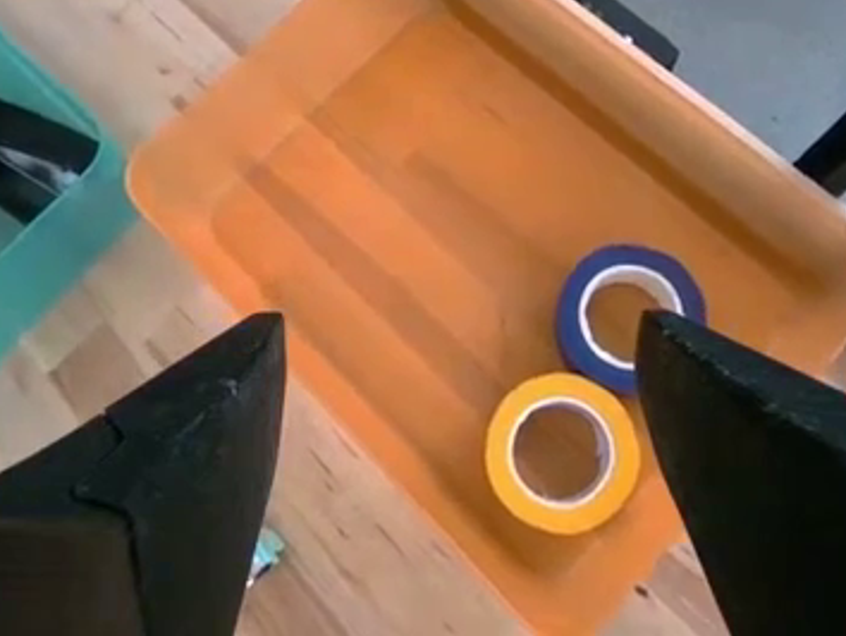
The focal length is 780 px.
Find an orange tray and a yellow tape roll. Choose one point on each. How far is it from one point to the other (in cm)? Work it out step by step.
Orange tray: pixel (440, 139), depth ≈ 38.5 cm
Yellow tape roll: pixel (553, 390), depth ≈ 31.8 cm
Gap across the image ≈ 11.7 cm
Depth gap = 38.5 - 31.8 = 6.7 cm
Distance = √(gap across the image² + depth gap²) = √(11.7² + 6.7²) = 13.5 cm
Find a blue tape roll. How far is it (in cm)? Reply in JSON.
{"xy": [620, 264], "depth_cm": 33.4}
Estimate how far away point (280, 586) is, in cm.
33.2
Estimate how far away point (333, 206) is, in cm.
38.2
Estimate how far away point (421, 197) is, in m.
0.378
